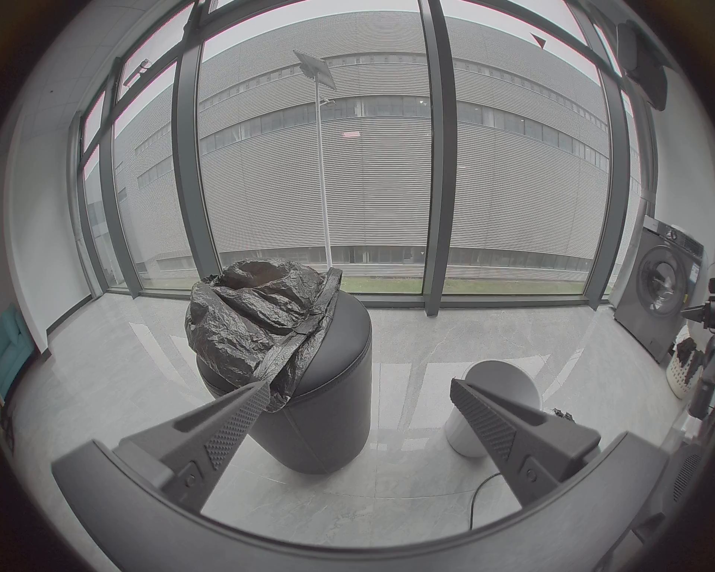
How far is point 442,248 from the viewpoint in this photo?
553mm

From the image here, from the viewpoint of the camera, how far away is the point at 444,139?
391 millimetres

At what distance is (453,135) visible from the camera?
14.93 inches

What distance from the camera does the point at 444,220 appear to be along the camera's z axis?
1.669ft

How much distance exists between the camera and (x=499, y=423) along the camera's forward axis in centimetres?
5.1
